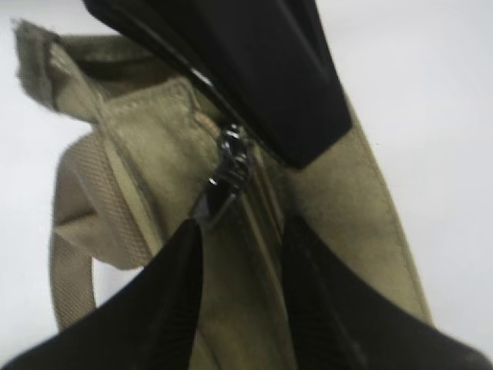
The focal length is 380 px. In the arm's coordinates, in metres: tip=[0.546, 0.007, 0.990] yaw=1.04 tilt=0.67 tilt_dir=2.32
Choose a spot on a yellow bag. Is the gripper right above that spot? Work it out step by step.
Yellow bag: pixel (147, 162)
Going straight down, the gripper lands at: (234, 251)
Error right in the image ≈ -0.032 m
Error up in the image ≈ 0.030 m
Image right, in the arm's axes = (cos(yaw), sin(yaw)) = (cos(1.04), sin(1.04)) = (0.506, 0.862)
Image up, in the arm's axes = (-sin(yaw), cos(yaw)) = (-0.862, 0.506)
Move = error right * image right + error up * image up = -0.032 * (0.506, 0.862) + 0.030 * (-0.862, 0.506) = (-0.042, -0.012) m
Target = tip + move = (0.546, 0.007) + (-0.042, -0.012) = (0.504, -0.005) m
Distance to move = sqrt((-0.042)^2 + (-0.012)^2) = 0.044 m
Lined up (within 0.02 m)? 0.044 >= 0.02, so no
